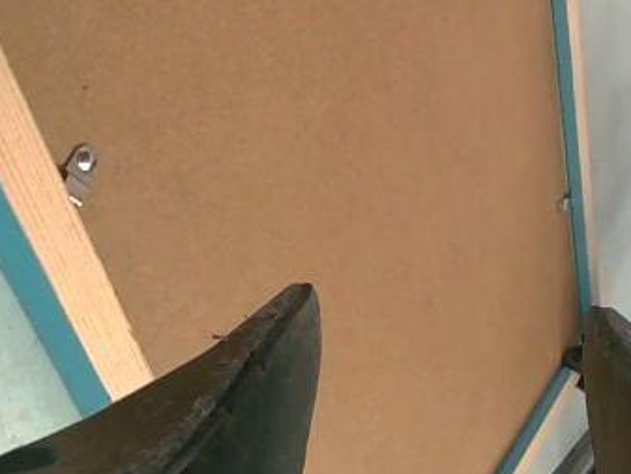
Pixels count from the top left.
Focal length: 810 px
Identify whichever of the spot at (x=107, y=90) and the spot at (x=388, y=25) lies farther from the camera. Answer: the spot at (x=388, y=25)
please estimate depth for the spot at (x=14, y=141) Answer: 8.0 inches
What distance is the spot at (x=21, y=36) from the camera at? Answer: 8.1 inches
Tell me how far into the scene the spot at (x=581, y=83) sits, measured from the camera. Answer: 18.0 inches
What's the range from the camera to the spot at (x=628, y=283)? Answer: 25.6 inches
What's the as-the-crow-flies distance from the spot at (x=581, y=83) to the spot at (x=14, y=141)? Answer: 13.7 inches
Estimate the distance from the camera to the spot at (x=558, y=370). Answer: 21.0 inches
